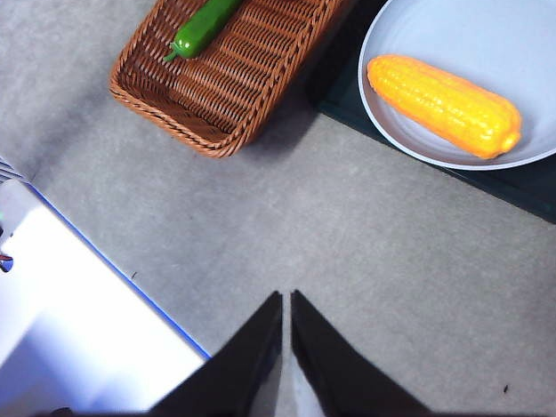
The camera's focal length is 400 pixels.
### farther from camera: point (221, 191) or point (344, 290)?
point (221, 191)

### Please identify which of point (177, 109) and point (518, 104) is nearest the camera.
point (518, 104)

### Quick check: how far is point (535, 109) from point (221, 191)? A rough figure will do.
11 inches

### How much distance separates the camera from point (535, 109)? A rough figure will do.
12 inches

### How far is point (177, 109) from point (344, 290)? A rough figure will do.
10 inches

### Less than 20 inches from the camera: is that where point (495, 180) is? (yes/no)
yes

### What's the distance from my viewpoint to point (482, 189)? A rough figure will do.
13 inches

